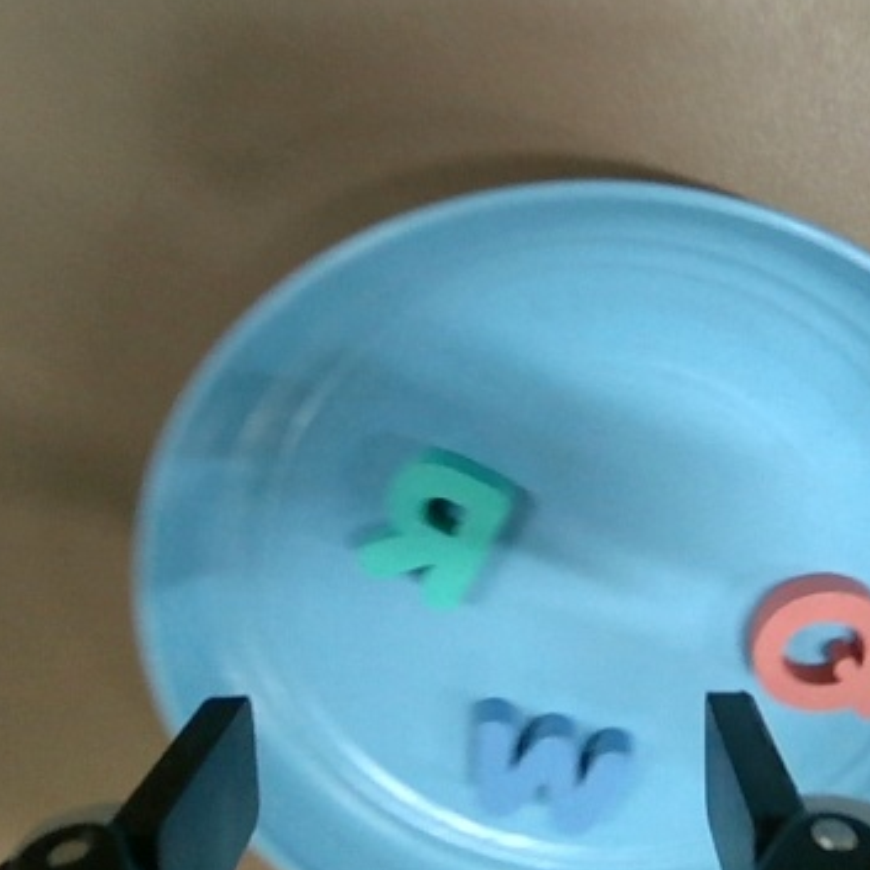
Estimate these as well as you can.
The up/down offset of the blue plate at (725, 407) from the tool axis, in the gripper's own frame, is 4.8 centimetres up.
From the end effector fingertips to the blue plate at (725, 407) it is 8.2 centimetres.
